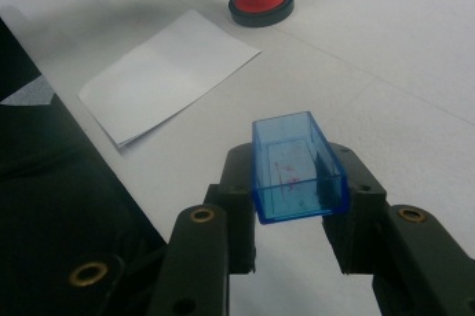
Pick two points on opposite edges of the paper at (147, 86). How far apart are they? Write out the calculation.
Real size ≈ 14.7 cm
Edges: (99, 122), (223, 32)
Apparent size = √((223 − 99)² + (122 − 32)²) = 153 px
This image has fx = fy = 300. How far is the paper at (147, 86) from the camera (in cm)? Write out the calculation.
Distance from the camera = focal length × real size / apparent size = 300 × 14.7 / 153 = 28.8 cm
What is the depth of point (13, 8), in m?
0.409
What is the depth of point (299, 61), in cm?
26.6
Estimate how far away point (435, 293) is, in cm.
4.9
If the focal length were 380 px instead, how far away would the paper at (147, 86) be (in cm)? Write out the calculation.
Distance from the camera = focal length × real size / apparent size = 380 × 14.7 / 153 = 36.5 cm
